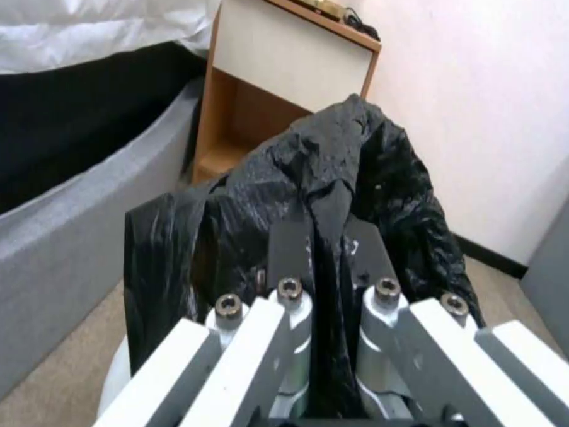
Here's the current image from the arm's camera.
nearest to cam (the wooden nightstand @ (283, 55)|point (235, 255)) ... point (235, 255)
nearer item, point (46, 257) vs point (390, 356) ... point (390, 356)
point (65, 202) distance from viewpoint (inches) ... 17
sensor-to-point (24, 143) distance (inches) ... 15
